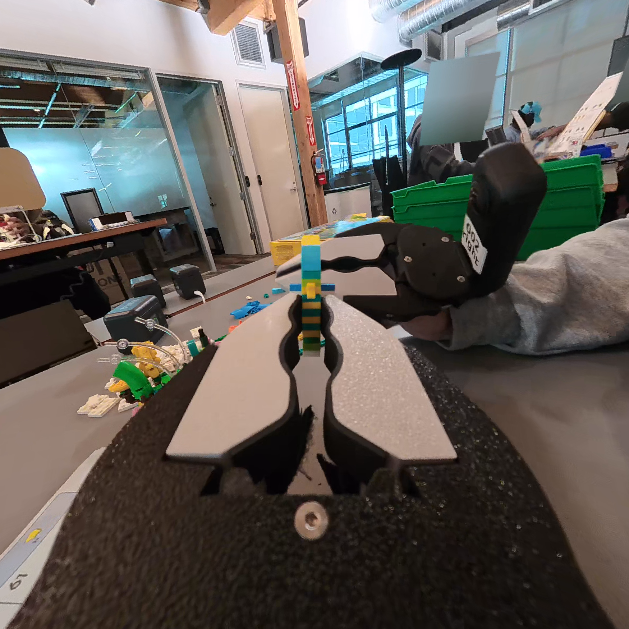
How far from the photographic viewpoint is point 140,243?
1598 mm

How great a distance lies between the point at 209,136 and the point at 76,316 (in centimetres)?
494.9

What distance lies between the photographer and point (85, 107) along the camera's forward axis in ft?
10.004

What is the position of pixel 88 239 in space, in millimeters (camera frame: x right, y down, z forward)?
(-1081, -357, 1373)

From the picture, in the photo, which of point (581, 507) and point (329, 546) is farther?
point (581, 507)

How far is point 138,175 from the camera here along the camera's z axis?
3.471 metres

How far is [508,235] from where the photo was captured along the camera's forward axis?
7.21 inches

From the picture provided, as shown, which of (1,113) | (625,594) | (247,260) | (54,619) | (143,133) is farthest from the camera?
(247,260)

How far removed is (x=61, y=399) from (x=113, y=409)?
3.52 inches

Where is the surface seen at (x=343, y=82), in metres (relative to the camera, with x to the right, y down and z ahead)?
(0.468, -3.668, 4.689)

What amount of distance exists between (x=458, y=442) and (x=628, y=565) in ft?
0.438

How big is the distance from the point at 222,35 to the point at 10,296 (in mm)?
4408

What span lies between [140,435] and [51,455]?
10.29 inches

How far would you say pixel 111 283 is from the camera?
11.459 ft

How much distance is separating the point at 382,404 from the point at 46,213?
234.8cm

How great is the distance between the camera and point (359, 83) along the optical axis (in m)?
4.685

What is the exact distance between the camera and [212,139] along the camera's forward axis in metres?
4.452

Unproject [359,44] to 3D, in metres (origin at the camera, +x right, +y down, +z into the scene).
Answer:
(0.617, -3.695, 4.069)

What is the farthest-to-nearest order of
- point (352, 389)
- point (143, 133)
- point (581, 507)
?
point (143, 133), point (581, 507), point (352, 389)

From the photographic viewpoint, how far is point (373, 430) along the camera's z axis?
6.9cm

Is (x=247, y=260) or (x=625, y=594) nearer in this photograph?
(x=625, y=594)

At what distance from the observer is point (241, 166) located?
4406 millimetres

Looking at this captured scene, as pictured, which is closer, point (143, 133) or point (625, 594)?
point (625, 594)
